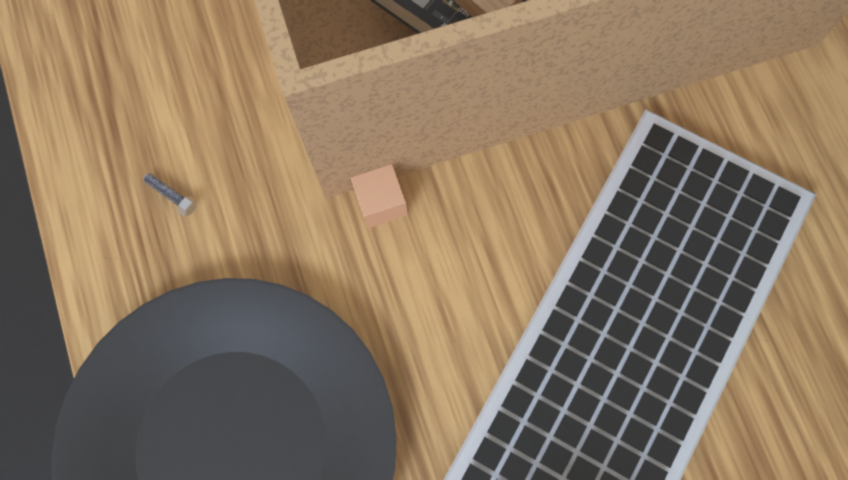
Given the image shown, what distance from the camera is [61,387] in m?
1.372

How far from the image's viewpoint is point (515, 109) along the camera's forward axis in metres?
0.563

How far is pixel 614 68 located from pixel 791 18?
0.416 feet

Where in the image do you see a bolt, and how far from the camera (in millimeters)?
(172, 195), 601 millimeters

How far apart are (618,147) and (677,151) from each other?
0.137 ft

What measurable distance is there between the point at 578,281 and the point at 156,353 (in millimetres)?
286

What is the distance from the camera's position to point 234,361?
0.575 meters

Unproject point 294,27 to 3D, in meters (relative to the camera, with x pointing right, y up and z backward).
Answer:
(-0.097, 0.159, -0.641)

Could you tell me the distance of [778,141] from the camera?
2.012ft

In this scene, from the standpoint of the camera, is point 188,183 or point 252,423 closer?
point 252,423

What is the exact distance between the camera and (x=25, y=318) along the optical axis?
4.602 feet

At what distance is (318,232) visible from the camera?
0.602m

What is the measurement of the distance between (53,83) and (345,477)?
1.185ft

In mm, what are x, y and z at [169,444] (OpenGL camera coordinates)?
(-167, -134, -561)

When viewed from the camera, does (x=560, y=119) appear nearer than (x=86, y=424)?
No

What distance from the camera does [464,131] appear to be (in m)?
0.571

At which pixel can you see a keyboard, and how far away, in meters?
[640,317], 0.564 meters

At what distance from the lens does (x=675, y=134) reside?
1.972ft

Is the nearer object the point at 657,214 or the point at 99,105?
the point at 657,214
